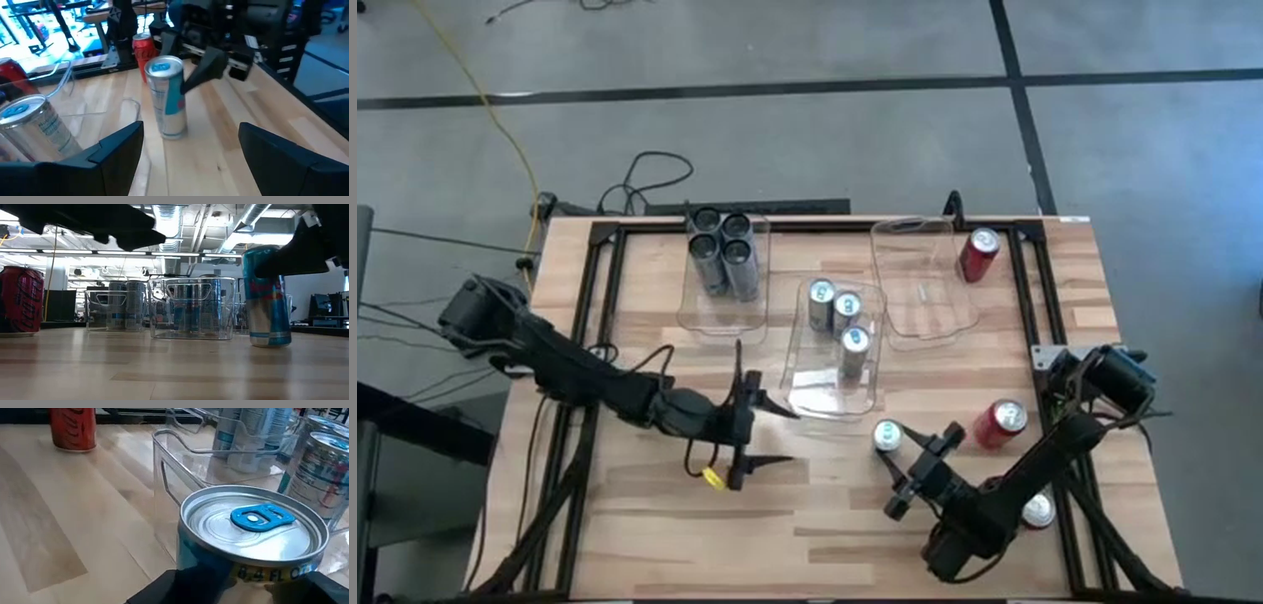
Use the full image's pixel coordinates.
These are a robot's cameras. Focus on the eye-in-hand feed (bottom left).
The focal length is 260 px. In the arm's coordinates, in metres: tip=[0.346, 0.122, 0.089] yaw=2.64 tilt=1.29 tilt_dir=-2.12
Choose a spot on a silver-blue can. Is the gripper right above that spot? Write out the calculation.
Silver-blue can: at (247, 576)
Where the gripper would land: (231, 581)
Offset right in the image ~ -0.002 m
Offset up in the image ~ -0.023 m
Image right, in the arm's axes = (cos(yaw), sin(yaw)) = (cos(2.64), sin(2.64)) = (-0.877, 0.481)
Image up, in the arm's axes = (-sin(yaw), cos(yaw)) = (-0.481, -0.877)
Move = offset right * image right + offset up * image up = -0.002 * (-0.877, 0.481) + (-0.023) * (-0.481, -0.877) = (0.013, 0.019) m
Goal = tip + move = (0.346, 0.122) + (0.013, 0.019) = (0.359, 0.141) m
Distance to move = sqrt(0.013**2 + 0.019**2) = 0.023 m
Lined up (within 0.02 m)? 0.023 >= 0.02, so no
